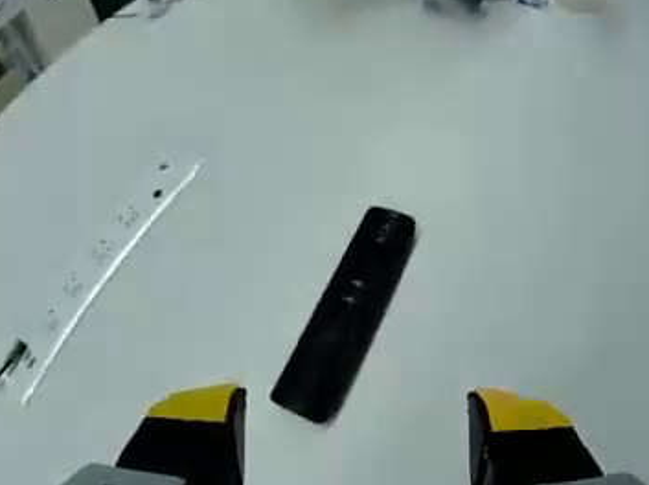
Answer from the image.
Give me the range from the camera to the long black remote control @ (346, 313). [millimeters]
Roughly 232 millimeters from the viewpoint.
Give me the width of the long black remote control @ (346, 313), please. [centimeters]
About 4.0 centimeters, judging by the image.
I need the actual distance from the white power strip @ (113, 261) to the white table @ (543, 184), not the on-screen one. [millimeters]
368 millimeters or so.
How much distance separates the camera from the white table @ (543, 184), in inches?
About 11.4 inches.
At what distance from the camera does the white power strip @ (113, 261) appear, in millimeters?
About 285 millimeters from the camera.
